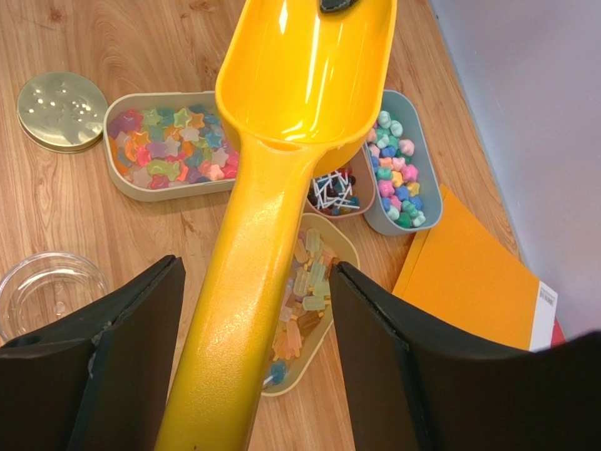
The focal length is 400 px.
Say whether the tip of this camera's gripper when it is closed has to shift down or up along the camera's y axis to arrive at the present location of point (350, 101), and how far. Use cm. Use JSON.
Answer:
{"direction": "up", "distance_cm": 6.8}

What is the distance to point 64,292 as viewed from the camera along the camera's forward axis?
0.345 m

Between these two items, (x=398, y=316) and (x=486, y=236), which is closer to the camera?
(x=398, y=316)

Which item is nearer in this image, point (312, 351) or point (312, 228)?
point (312, 351)

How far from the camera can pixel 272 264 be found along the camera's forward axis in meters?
0.127

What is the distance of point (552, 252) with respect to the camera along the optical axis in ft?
2.124

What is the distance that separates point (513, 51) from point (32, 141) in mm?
662

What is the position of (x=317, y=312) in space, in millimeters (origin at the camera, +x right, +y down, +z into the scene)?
(17, 94, 442)

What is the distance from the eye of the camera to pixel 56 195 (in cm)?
36.1

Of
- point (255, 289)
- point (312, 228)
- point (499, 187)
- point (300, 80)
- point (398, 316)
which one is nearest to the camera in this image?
point (398, 316)

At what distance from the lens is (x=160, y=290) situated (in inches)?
4.37

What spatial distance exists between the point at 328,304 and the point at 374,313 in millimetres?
365

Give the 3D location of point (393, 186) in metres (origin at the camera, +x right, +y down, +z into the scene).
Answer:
(0.120, -0.051, 0.543)

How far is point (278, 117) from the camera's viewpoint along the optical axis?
0.564 ft

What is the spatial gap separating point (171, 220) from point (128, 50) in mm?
200

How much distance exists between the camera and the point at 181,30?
470 mm

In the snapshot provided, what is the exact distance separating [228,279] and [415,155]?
48.7 cm

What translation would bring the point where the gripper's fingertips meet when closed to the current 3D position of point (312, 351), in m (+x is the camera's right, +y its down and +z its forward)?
(0.027, 0.110, 0.259)

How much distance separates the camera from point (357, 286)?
11.6cm

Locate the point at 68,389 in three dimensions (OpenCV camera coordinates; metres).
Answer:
(-0.035, 0.025, 0.058)

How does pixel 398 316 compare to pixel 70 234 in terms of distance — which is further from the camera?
pixel 70 234

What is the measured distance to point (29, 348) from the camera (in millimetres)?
64

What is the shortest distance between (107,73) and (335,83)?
34.2 cm

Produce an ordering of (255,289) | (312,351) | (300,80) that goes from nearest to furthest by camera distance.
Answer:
(255,289) → (300,80) → (312,351)

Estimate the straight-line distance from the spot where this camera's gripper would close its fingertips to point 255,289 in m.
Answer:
0.026

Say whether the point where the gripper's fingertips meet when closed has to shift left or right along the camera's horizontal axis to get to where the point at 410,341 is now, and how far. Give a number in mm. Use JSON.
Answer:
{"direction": "right", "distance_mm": 36}

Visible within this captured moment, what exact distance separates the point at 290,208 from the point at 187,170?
0.971 ft
